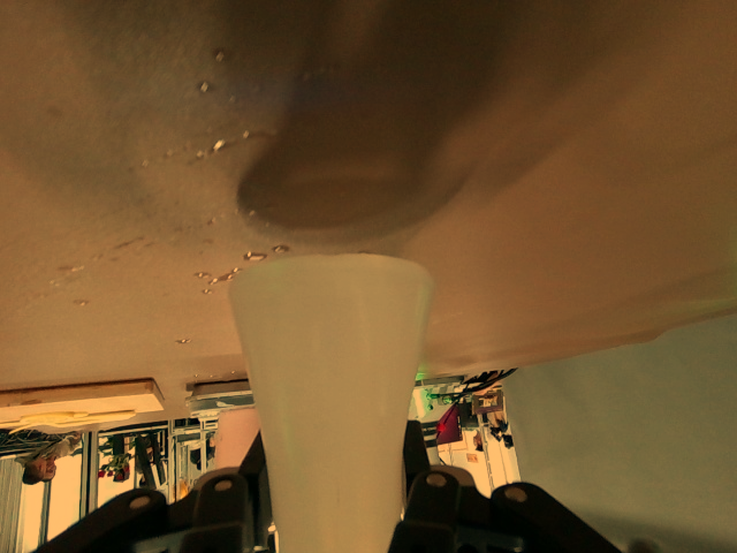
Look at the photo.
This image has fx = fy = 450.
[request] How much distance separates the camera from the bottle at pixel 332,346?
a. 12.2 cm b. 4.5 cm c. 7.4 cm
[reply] a. 12.2 cm
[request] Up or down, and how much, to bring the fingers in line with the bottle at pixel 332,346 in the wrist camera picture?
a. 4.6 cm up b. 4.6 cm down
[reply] a. 4.6 cm up
